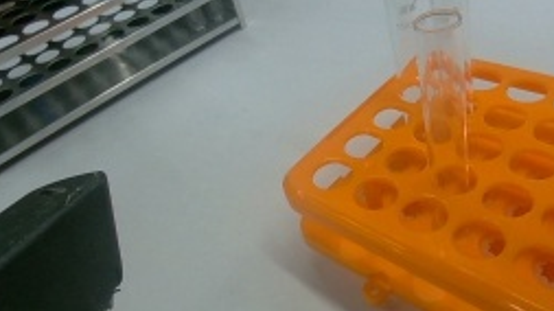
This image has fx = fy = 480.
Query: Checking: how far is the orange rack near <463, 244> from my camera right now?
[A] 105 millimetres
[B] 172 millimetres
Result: [B]
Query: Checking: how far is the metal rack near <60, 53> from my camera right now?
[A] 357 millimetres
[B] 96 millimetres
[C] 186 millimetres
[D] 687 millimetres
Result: [A]
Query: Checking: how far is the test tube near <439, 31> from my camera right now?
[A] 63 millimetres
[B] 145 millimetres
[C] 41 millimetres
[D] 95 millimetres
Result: [B]
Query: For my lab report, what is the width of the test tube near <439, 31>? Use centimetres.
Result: 1.4 centimetres
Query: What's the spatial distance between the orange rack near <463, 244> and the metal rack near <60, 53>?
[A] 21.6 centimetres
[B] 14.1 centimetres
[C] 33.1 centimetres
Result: [C]
